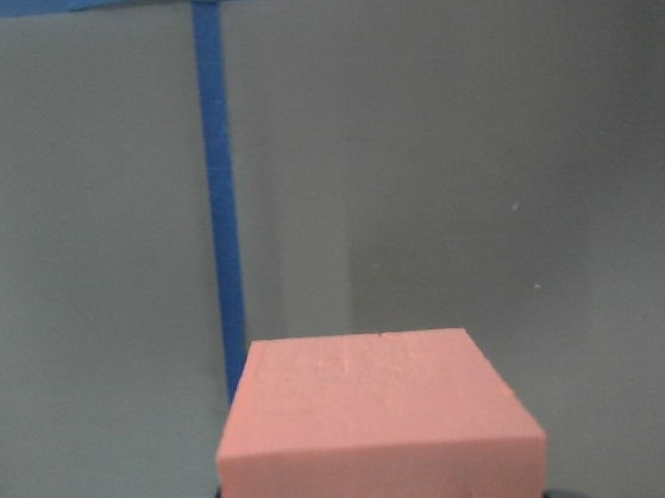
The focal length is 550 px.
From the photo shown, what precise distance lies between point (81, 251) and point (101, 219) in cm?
1.6

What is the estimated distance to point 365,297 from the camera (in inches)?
8.54

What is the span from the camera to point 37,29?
20.1 centimetres

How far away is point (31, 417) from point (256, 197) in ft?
0.45

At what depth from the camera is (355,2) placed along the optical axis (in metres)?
0.20

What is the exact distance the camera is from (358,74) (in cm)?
20.1

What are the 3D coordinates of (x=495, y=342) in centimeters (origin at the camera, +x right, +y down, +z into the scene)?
(6.5, 3.7, 21.9)

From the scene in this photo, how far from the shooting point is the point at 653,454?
0.23 metres

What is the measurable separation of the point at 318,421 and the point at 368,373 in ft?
0.08

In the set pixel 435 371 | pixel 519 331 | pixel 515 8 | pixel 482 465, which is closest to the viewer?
pixel 482 465

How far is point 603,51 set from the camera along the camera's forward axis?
0.20 meters

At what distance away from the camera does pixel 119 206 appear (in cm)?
21.3

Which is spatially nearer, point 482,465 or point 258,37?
point 482,465

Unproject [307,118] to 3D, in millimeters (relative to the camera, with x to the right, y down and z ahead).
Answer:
(-9, -48, 204)

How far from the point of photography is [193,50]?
20.1 centimetres

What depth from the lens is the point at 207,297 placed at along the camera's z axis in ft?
0.72

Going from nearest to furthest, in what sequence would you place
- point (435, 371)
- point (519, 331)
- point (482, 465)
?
point (482, 465) → point (435, 371) → point (519, 331)

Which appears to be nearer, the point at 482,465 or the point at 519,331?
the point at 482,465

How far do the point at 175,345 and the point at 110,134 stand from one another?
0.09 meters

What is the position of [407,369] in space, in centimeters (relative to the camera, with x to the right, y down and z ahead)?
(1.9, 3.0, 13.9)

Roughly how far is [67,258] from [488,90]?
6.82 inches

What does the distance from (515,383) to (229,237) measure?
12.8cm

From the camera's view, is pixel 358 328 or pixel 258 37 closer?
pixel 258 37
